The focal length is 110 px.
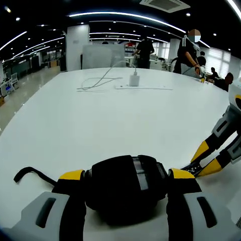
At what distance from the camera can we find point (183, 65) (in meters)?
1.10

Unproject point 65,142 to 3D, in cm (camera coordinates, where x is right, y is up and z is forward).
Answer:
(-11.4, -4.5, 19.7)

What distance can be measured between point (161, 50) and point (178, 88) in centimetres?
609.2

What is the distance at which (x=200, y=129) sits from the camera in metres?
0.24

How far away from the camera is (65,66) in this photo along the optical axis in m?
3.52

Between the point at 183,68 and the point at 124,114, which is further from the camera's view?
the point at 183,68

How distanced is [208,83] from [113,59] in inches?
49.30

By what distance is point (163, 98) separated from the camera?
15.37 inches

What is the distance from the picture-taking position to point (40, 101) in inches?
13.97

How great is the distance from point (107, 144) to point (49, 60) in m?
5.69

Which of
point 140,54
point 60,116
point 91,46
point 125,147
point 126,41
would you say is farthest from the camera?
point 126,41

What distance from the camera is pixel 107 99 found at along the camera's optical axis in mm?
361

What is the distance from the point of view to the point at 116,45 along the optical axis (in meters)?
0.92

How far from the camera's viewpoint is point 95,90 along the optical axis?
1.394 feet

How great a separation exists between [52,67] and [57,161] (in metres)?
5.49

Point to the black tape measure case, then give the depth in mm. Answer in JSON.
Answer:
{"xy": [125, 185], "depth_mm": 72}

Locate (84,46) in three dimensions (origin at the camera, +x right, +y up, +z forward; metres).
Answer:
(-0.394, 0.775, 0.867)

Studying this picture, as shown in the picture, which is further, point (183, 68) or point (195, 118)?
point (183, 68)
